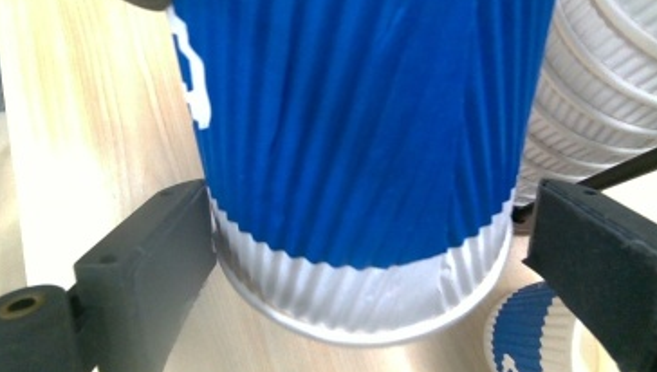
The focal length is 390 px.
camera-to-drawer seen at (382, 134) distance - Not visible.
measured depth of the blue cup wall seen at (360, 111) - 5 centimetres.
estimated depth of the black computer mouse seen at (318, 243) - No black computer mouse in view.
